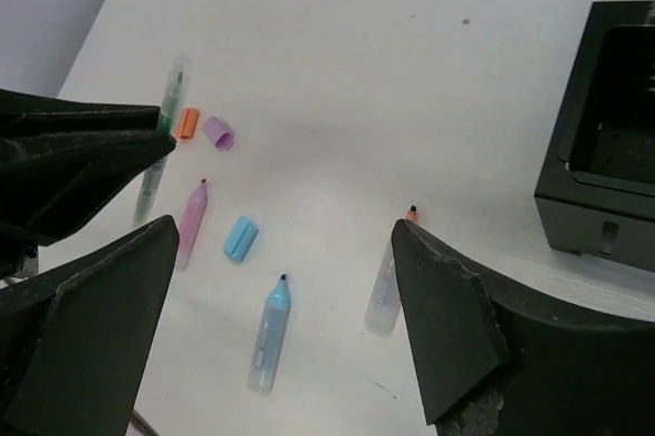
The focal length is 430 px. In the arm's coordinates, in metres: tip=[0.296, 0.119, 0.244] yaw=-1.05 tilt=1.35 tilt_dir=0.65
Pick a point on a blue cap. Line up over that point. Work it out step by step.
Blue cap: pixel (242, 235)
Where the gripper would land: (451, 306)
Offset right in the image ≈ -0.193 m
Offset up in the image ≈ 0.082 m
Image right, in the arm's axes = (cos(yaw), sin(yaw)) = (cos(-1.05), sin(-1.05)) = (0.498, -0.867)
Image up, in the arm's axes = (-sin(yaw), cos(yaw)) = (0.867, 0.498)
Move = offset right × image right + offset up × image up = -0.193 × (0.498, -0.867) + 0.082 × (0.867, 0.498) = (-0.025, 0.208) m
New position = tip + move = (0.296, 0.119) + (-0.025, 0.208) = (0.271, 0.327) m
Length of the move = √((-0.025)² + 0.208²) = 0.209 m
Lined up before moving (within 0.02 m)? 0.209 ≥ 0.02, so no
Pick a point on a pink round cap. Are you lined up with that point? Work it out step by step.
Pink round cap: pixel (216, 128)
Where the gripper would land: (451, 306)
Offset right in the image ≈ -0.238 m
Offset up in the image ≈ 0.217 m
Image right, in the arm's axes = (cos(yaw), sin(yaw)) = (cos(-1.05), sin(-1.05)) = (0.498, -0.867)
Image up, in the arm's axes = (-sin(yaw), cos(yaw)) = (0.867, 0.498)
Move = offset right × image right + offset up × image up = -0.238 × (0.498, -0.867) + 0.217 × (0.867, 0.498) = (0.070, 0.314) m
New position = tip + move = (0.296, 0.119) + (0.070, 0.314) = (0.366, 0.433) m
Length of the move = √(0.070² + 0.314²) = 0.322 m
Lined up (within 0.02 m)? 0.322 ≥ 0.02, so no
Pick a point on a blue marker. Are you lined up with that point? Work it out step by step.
Blue marker: pixel (274, 319)
Where the gripper would land: (451, 306)
Offset right in the image ≈ -0.157 m
Offset up in the image ≈ -0.002 m
Image right, in the arm's axes = (cos(yaw), sin(yaw)) = (cos(-1.05), sin(-1.05)) = (0.498, -0.867)
Image up, in the arm's axes = (-sin(yaw), cos(yaw)) = (0.867, 0.498)
Move = offset right × image right + offset up × image up = -0.157 × (0.498, -0.867) + (-0.002) × (0.867, 0.498) = (-0.080, 0.135) m
New position = tip + move = (0.296, 0.119) + (-0.080, 0.135) = (0.216, 0.254) m
Length of the move = √((-0.080)² + 0.135²) = 0.157 m
Lined up (within 0.02 m)? 0.157 ≥ 0.02, so no
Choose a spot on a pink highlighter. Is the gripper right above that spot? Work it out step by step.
Pink highlighter: pixel (196, 205)
Where the gripper would land: (451, 306)
Offset right in the image ≈ -0.265 m
Offset up in the image ≈ 0.128 m
Image right, in the arm's axes = (cos(yaw), sin(yaw)) = (cos(-1.05), sin(-1.05)) = (0.498, -0.867)
Image up, in the arm's axes = (-sin(yaw), cos(yaw)) = (0.867, 0.498)
Move = offset right × image right + offset up × image up = -0.265 × (0.498, -0.867) + 0.128 × (0.867, 0.498) = (-0.021, 0.293) m
New position = tip + move = (0.296, 0.119) + (-0.021, 0.293) = (0.275, 0.412) m
Length of the move = √((-0.021)² + 0.293²) = 0.294 m
Lined up (within 0.02 m)? 0.294 ≥ 0.02, so no
